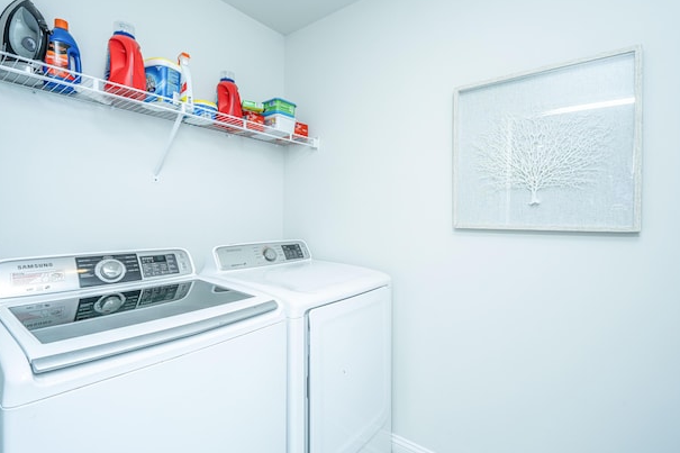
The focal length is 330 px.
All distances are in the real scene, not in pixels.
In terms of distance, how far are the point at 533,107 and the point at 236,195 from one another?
1705 mm

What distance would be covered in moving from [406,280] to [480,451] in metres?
0.88

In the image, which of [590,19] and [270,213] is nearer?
[590,19]

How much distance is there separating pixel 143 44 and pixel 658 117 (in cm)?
227

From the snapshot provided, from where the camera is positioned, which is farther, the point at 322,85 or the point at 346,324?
the point at 322,85

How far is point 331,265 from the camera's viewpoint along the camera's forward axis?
6.35ft

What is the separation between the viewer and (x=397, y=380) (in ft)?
6.08

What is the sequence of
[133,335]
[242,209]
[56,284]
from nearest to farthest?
1. [133,335]
2. [56,284]
3. [242,209]

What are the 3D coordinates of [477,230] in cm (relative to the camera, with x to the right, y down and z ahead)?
(67, 2, 157)

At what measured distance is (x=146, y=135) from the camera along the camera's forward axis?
1.69 meters

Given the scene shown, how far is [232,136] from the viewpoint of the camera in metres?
2.08

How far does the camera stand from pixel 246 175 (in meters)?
2.18

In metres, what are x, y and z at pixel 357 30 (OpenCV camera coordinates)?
(0.11, -1.20, 2.00)

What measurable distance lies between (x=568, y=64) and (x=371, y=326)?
1413mm

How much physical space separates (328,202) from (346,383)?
1.11 metres

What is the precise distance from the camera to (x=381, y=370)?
5.60 ft

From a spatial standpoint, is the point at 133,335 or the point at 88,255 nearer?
the point at 133,335

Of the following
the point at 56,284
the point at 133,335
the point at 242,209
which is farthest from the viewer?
the point at 242,209

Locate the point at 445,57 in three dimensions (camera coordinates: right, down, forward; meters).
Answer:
(0.54, -0.86, 1.65)

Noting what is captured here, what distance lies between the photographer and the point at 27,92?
135cm

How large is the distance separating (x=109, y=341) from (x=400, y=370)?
147 cm

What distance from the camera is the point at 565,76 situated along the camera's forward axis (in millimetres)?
1325

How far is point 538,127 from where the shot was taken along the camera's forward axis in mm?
1389
